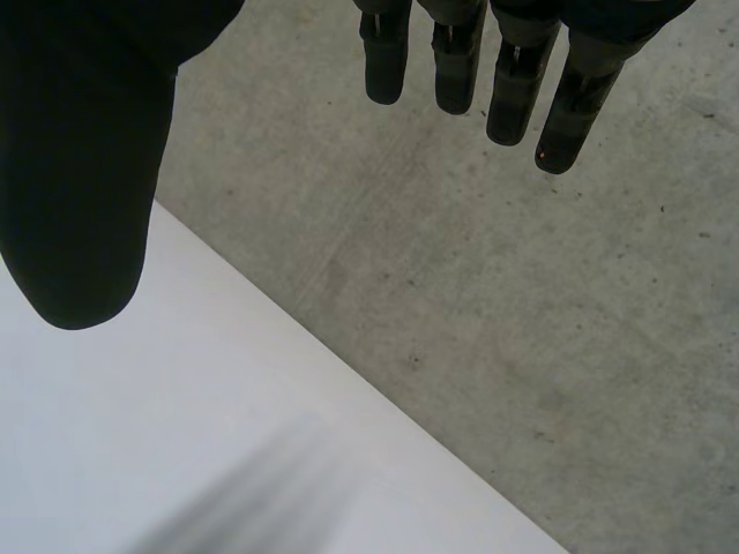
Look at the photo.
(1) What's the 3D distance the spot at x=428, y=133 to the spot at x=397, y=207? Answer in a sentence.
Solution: A string stretched from the spot at x=428, y=133 to the spot at x=397, y=207 would measure 117 millimeters.
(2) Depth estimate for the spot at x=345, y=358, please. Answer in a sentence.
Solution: The spot at x=345, y=358 appears at a camera distance of 732 millimeters.
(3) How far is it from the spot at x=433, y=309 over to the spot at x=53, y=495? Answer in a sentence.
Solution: From the spot at x=433, y=309 to the spot at x=53, y=495 it is 499 millimeters.
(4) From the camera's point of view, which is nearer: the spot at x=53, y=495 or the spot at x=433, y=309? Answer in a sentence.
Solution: Depth-wise, of the spot at x=53, y=495 and the spot at x=433, y=309, the nearer is the spot at x=53, y=495.
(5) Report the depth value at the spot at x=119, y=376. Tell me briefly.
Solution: The depth of the spot at x=119, y=376 is 425 millimeters.
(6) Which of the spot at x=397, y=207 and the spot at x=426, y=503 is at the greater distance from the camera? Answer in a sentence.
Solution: Measured from the camera, the farther of the spot at x=397, y=207 and the spot at x=426, y=503 is the spot at x=397, y=207.
